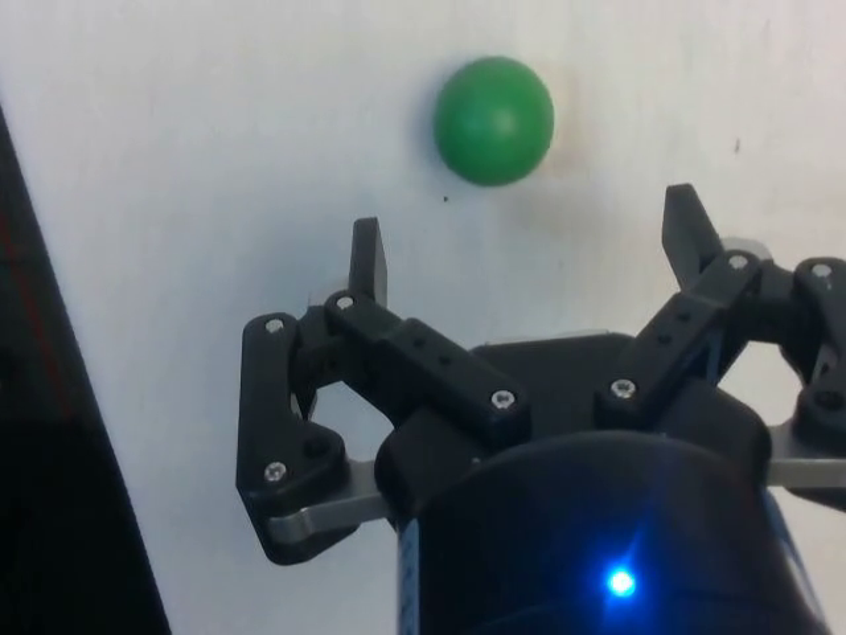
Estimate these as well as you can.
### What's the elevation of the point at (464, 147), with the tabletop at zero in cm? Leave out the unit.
4.1

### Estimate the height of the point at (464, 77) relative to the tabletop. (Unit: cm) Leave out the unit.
2.8

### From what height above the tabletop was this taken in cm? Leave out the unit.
30.7

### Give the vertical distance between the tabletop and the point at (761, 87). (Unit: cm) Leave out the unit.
0.0

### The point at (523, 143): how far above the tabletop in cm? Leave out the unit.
4.1

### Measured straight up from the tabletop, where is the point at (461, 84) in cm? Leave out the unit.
3.0

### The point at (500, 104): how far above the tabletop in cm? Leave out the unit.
4.0

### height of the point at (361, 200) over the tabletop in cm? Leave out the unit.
0.0

